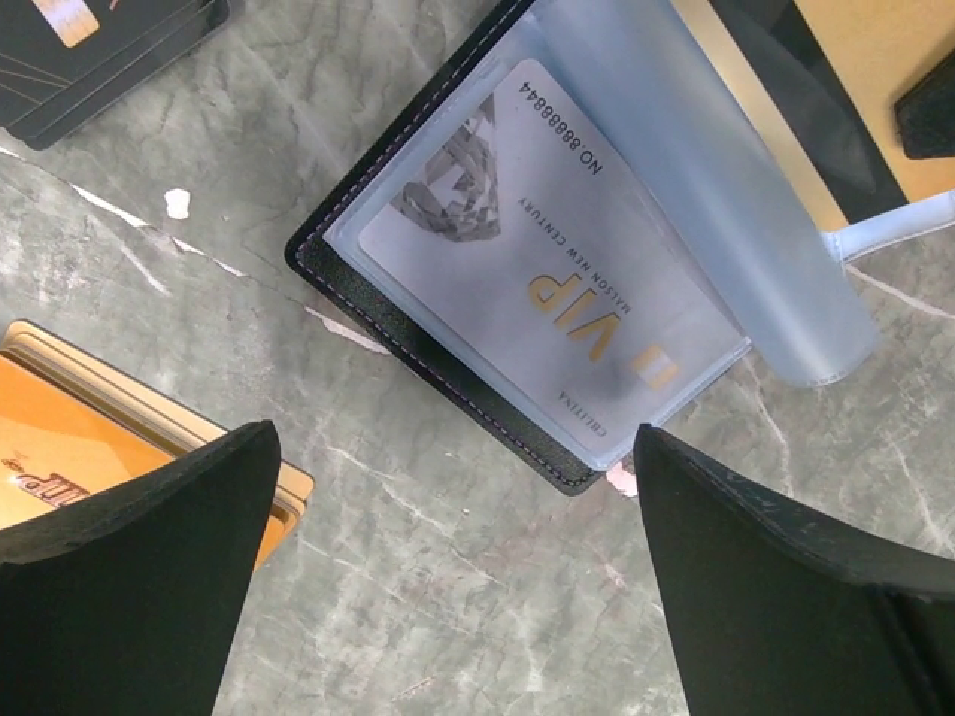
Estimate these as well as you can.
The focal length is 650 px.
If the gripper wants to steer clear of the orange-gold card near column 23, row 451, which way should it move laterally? right
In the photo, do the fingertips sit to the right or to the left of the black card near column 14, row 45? right
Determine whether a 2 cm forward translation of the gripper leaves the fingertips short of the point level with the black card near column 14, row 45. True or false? true
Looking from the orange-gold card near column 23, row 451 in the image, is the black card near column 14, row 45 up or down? up
